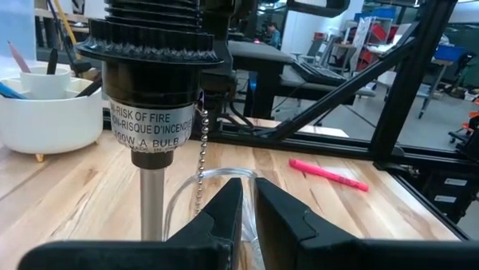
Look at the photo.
Before approaching the socket at (157, 80), the arm must first move 3.3 cm left and 4.6 cm up.
The camera sees the socket at (157, 80) at a depth of 8.7 cm.
